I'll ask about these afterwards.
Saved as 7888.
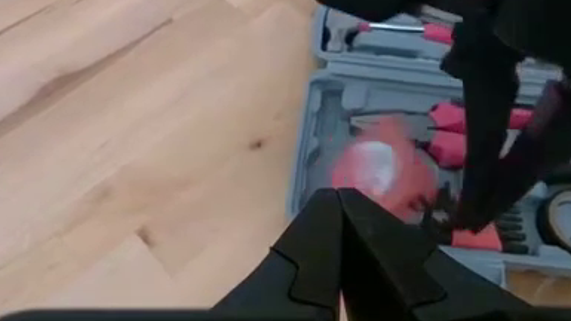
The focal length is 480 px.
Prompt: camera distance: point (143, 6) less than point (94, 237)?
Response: No

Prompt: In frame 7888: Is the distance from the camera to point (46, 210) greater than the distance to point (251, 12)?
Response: No

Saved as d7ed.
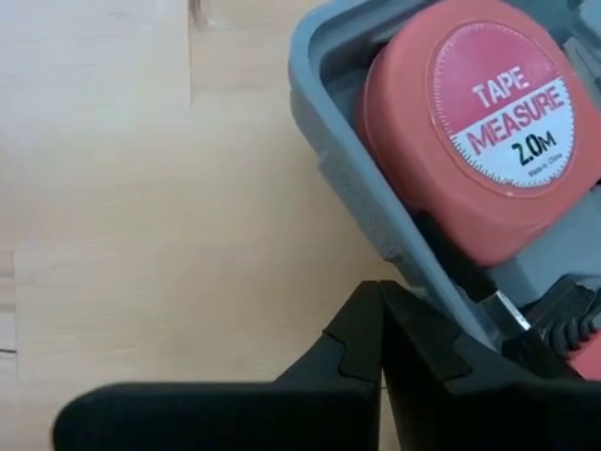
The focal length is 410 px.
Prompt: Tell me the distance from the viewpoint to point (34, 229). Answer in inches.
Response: 5.6

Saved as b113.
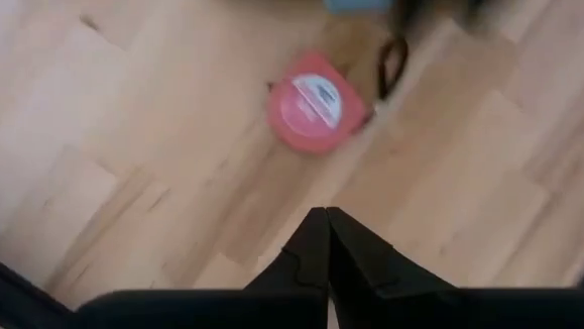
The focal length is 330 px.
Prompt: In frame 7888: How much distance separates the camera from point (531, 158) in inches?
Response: 7.2

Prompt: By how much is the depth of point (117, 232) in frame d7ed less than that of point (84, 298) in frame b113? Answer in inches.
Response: 3.7

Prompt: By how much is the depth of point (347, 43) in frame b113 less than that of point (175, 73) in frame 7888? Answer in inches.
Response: 5.1

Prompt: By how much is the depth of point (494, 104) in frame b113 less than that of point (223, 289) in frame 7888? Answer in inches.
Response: 1.8

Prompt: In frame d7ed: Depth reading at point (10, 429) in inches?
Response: 5.5

